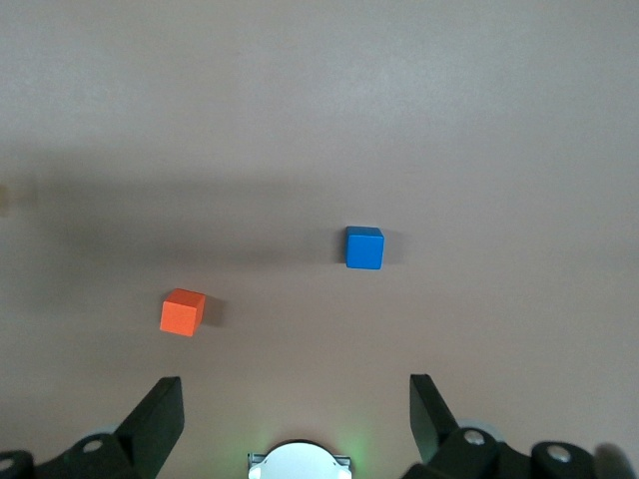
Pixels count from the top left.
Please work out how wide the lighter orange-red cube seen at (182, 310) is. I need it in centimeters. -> 5.9 centimeters
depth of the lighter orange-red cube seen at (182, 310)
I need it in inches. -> 22.3 inches
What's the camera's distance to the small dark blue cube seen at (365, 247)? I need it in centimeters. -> 53.5 centimeters
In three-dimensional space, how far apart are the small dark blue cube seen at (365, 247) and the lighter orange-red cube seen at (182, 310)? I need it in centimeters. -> 28.4 centimeters
